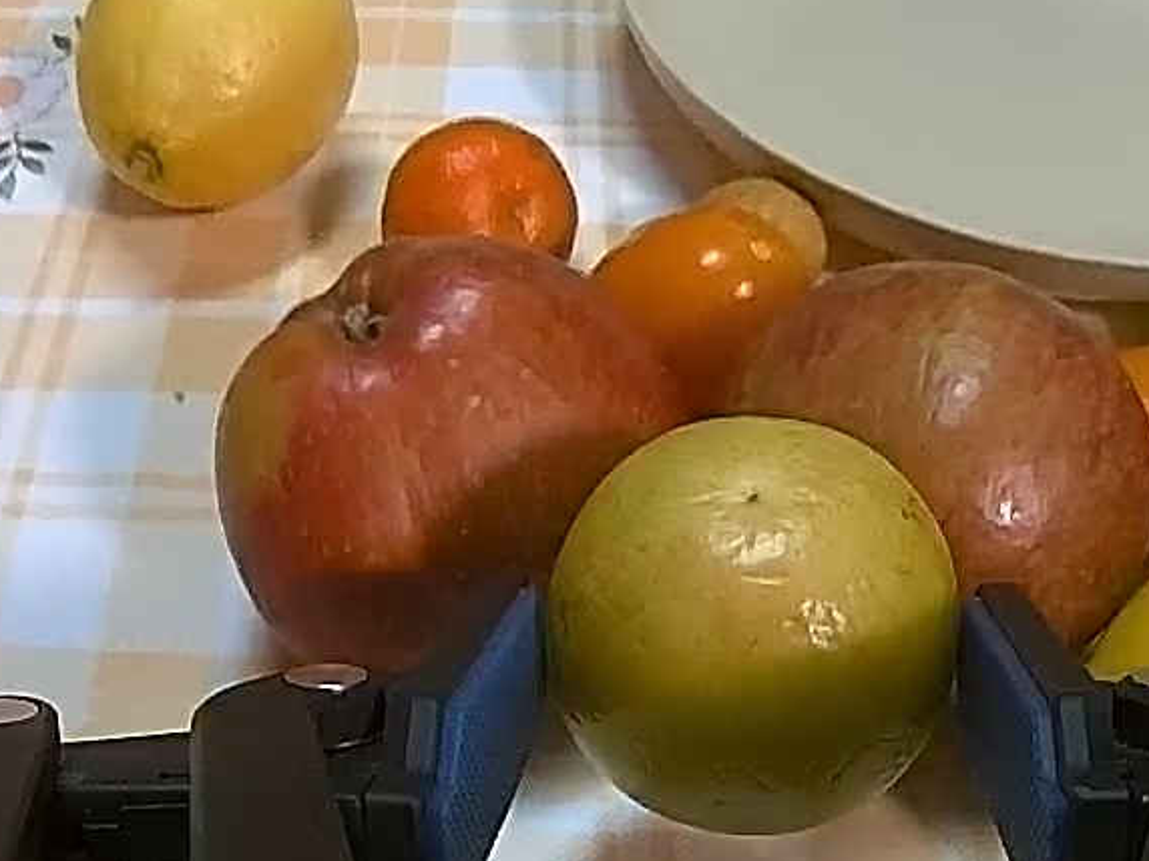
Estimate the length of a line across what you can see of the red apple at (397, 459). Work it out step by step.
Actual size ≈ 6.2 cm
Edges: (244, 582), (603, 295)
Apparent size = √((603 − 244)² + (582 − 295)²) = 460 px
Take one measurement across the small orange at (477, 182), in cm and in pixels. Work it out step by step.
Actual size ≈ 3.3 cm
Edges: (390, 174), (574, 192)
Apparent size = √((574 − 390)² + (192 − 174)²) = 185 px
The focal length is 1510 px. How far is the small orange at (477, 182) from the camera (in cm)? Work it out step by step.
Depth = focal length × actual size / apparent size = 1510 × 3.3 / 185 = 26.9 cm
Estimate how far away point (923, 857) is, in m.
0.20
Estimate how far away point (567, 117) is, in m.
0.33
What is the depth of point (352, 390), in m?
0.18
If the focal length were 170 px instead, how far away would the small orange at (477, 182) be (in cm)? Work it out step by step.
Depth = focal length × actual size / apparent size = 170 × 3.3 / 185 = 3.0 cm
